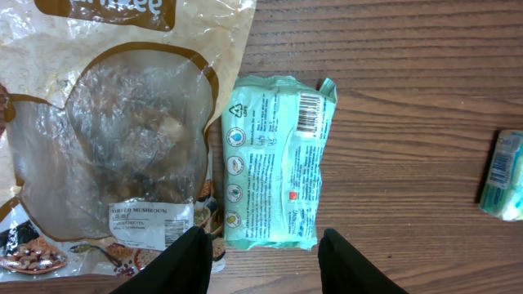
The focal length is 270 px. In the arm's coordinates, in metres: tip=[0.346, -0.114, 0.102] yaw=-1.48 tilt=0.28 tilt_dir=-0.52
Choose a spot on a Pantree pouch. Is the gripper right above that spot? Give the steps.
Pantree pouch: pixel (120, 66)
Spot straight below the gripper: (239, 169)
Gap right in the image ≈ -0.065 m
Gap up in the image ≈ 0.064 m
Image right, in the arm's axes = (cos(yaw), sin(yaw)) = (cos(-1.48), sin(-1.48)) = (0.091, -0.996)
Image up, in the arm's axes = (-sin(yaw), cos(yaw)) = (0.996, 0.091)
Move = gap right × image right + gap up × image up = -0.065 × (0.091, -0.996) + 0.064 × (0.996, 0.091) = (0.058, 0.071) m
Target = tip + move = (0.346, -0.114) + (0.058, 0.071) = (0.404, -0.043) m
Distance to move = √(0.058² + 0.071²) = 0.092 m
Lined up (within 0.02 m)? 0.092 ≥ 0.02, so no
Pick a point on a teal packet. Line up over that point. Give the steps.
Teal packet: pixel (276, 117)
Spot straight below the gripper: (239, 169)
Gap right in the image ≈ 0.024 m
Gap up in the image ≈ 0.034 m
Image right, in the arm's axes = (cos(yaw), sin(yaw)) = (cos(-1.48), sin(-1.48)) = (0.091, -0.996)
Image up, in the arm's axes = (-sin(yaw), cos(yaw)) = (0.996, 0.091)
Move = gap right × image right + gap up × image up = 0.024 × (0.091, -0.996) + 0.034 × (0.996, 0.091) = (0.036, -0.021) m
Target = tip + move = (0.346, -0.114) + (0.036, -0.021) = (0.382, -0.135) m
Distance to move = √(0.036² + (-0.021)²) = 0.042 m
Already lined up (within 0.02 m)? 0.042 ≥ 0.02, so no
